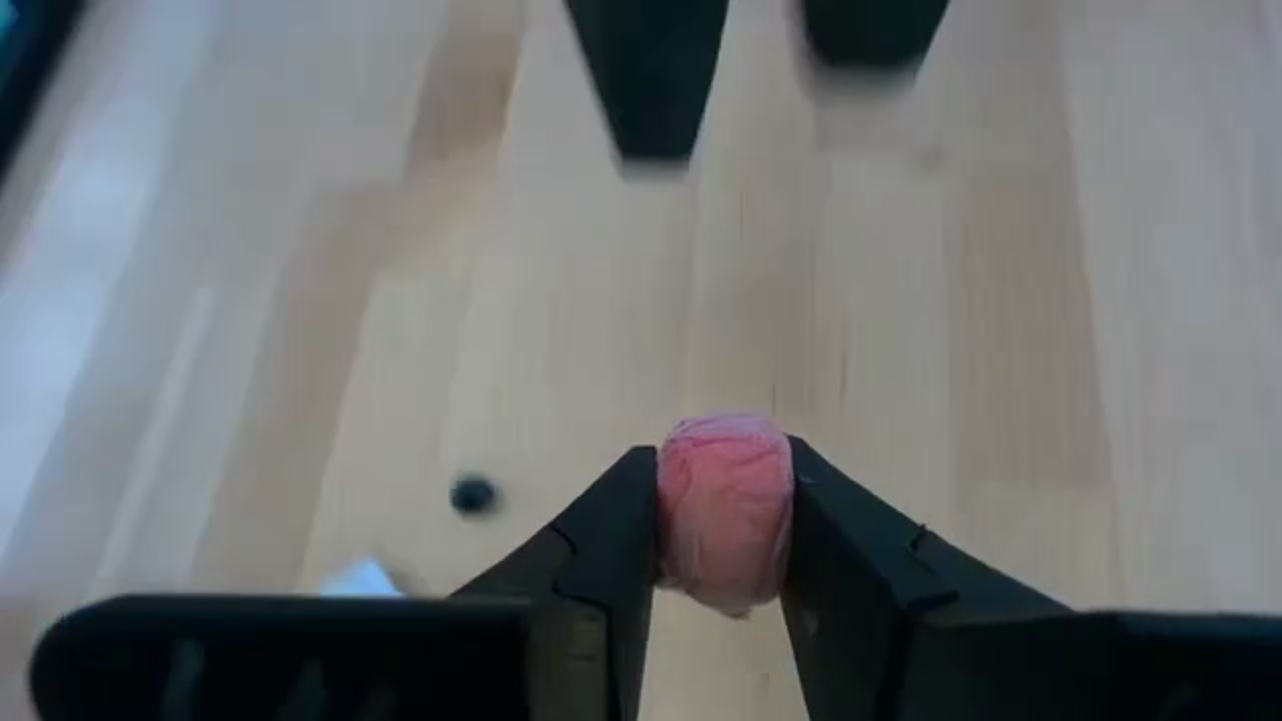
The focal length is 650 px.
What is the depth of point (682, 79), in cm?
9.4
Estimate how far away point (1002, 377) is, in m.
0.210
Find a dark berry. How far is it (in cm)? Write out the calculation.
Position in the image: (475, 493)
Endpoints: (452, 485), (497, 508)
Size in the image = √((497 − 452)² + (508 − 485)²) = 51 px
Actual size ≈ 1.8 cm
Distance = focal length × actual size ÷ size in the image = 650 × 1.8 ÷ 51 = 22.9 cm
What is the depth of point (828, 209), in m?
0.240
